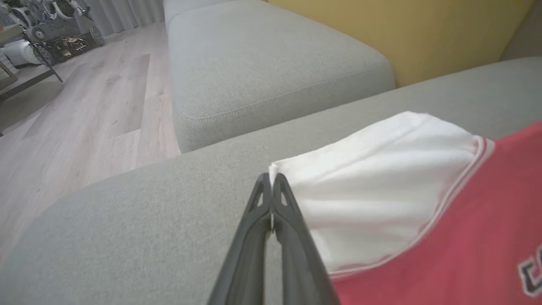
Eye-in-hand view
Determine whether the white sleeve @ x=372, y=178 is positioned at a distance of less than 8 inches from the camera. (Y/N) Y
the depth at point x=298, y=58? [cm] Approx. 49.2 centimetres
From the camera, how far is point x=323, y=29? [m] Approx. 0.639 metres
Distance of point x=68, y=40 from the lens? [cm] Approx. 203.1 centimetres
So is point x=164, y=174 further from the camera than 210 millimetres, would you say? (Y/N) Y
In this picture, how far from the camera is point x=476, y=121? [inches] Approx. 10.0 inches
